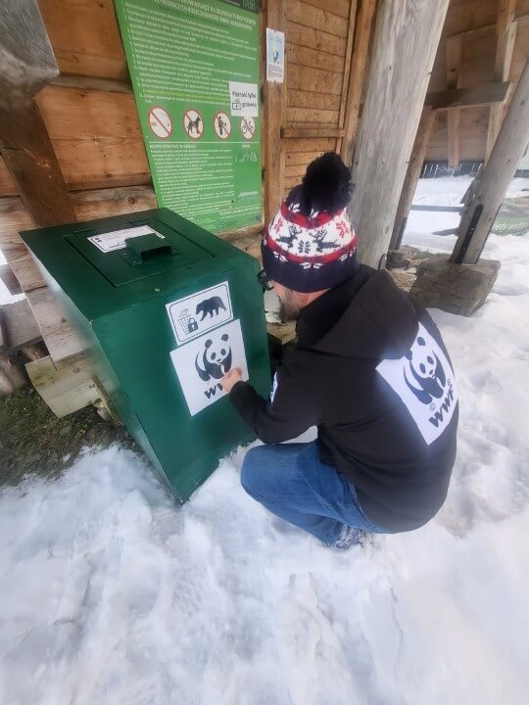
At its longest, the knit beanie hat measures roughly 38.7 cm.
To fit around the knit beanie hat, the fingers should spread 23.6 cm.
The camera is separated from the knit beanie hat by 95.4 cm.
